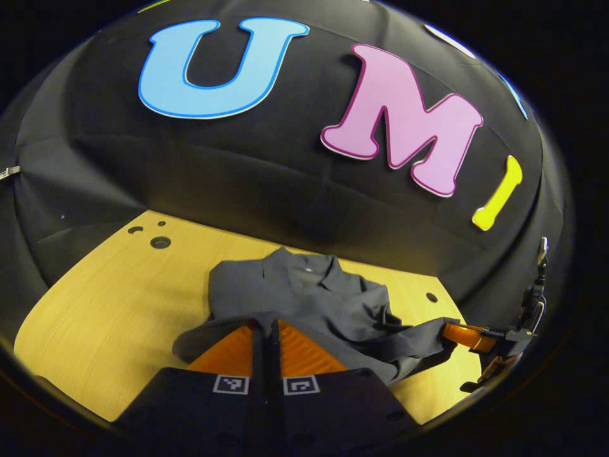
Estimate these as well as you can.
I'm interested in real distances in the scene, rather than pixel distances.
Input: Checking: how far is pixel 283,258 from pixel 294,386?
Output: 44cm.
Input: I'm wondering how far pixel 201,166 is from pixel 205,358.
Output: 42cm.
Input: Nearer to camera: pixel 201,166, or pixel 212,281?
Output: Pixel 212,281.
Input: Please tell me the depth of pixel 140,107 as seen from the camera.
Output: 25cm.
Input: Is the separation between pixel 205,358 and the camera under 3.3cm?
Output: No.
